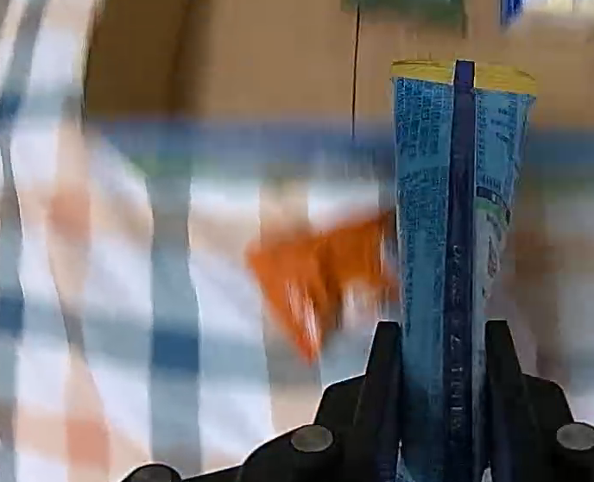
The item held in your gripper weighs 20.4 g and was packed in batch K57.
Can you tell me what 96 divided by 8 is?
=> 96 divided by 8 is 12.
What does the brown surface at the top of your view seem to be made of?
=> Cardboard, by the look of it
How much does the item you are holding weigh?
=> 20.4 g
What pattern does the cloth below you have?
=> It has a checked pattern of blue, peach and white.
Quick sanity check: the long blue packet seen at (453, 230) more than 24 cm out from the camera? Reply YES or NO.
=> NO
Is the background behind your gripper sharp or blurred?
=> Blurred
At what distance from the camera does the spot at (278, 9) appear?
=> The range from the camera to the spot at (278, 9) is 35.4 cm.
